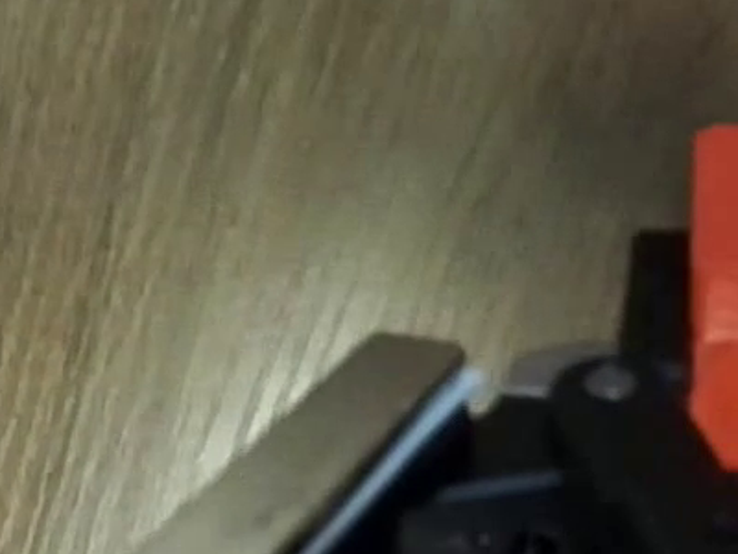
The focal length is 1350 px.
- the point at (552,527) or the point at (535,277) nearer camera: point at (552,527)
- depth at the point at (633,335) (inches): 5.4
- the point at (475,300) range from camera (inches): 7.5
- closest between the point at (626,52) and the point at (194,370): point at (626,52)
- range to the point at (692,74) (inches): 6.7
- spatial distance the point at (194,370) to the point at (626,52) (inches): 3.0
